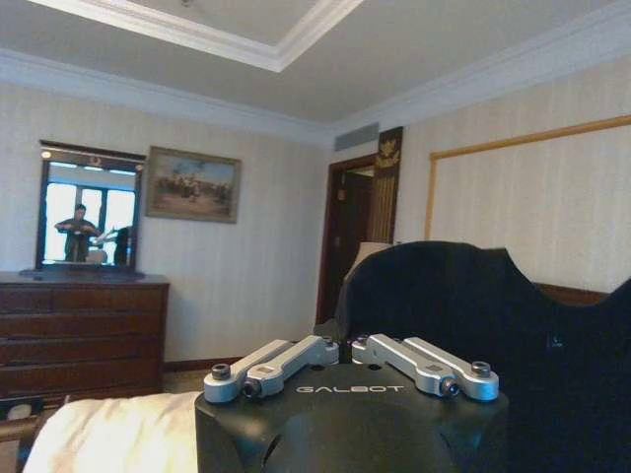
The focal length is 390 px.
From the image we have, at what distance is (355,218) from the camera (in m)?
3.922

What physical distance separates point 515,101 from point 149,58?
2427 mm

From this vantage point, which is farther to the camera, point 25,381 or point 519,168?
point 25,381

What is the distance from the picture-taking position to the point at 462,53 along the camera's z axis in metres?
2.320

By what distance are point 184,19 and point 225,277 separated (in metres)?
2.146

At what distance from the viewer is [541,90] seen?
208.3cm

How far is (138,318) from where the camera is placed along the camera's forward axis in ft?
9.475

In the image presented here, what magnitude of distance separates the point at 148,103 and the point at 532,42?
2856 millimetres

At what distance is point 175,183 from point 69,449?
254.9cm

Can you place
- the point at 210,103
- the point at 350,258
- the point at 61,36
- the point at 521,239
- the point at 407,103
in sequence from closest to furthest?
the point at 521,239 < the point at 61,36 < the point at 407,103 < the point at 210,103 < the point at 350,258

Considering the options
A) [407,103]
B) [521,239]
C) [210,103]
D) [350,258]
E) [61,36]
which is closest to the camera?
[521,239]

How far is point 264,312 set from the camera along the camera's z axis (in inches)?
152.49

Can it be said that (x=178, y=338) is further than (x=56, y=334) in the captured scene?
Yes

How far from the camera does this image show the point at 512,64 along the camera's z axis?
224.0 cm

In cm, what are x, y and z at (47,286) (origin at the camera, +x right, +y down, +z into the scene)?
(-182.0, 30.2, 261.2)

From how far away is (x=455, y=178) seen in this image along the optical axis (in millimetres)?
2561

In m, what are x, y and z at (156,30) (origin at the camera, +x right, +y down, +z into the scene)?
(-0.981, -1.295, 2.358)

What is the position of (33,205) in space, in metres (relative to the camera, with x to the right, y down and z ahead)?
(-2.160, -0.276, 2.937)

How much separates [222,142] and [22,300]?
1985 mm

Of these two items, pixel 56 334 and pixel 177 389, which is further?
pixel 177 389

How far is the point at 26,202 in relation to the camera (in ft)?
9.570

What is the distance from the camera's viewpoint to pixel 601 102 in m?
1.818

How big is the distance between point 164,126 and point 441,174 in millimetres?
2337
